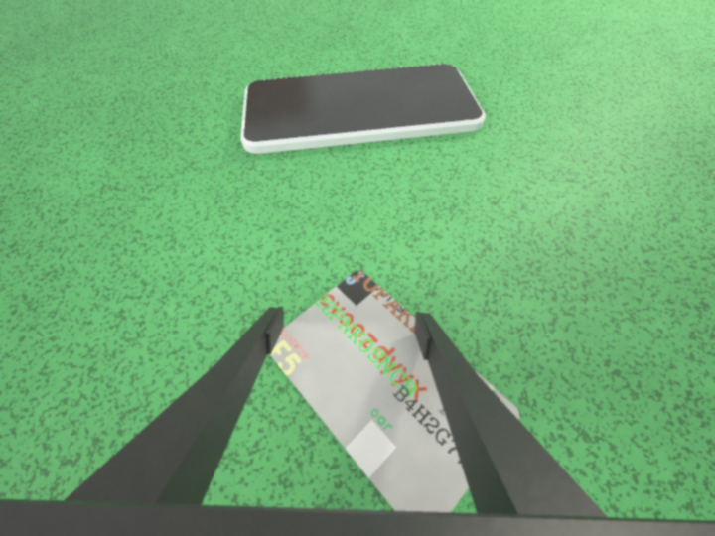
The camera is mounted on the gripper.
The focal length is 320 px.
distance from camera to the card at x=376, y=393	0.12 m
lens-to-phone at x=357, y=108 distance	0.21 m
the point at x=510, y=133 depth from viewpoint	0.20 m
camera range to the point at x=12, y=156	0.20 m
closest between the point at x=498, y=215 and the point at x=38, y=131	The point at x=498, y=215
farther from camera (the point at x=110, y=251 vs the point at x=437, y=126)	The point at x=437, y=126
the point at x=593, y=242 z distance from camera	0.16 m
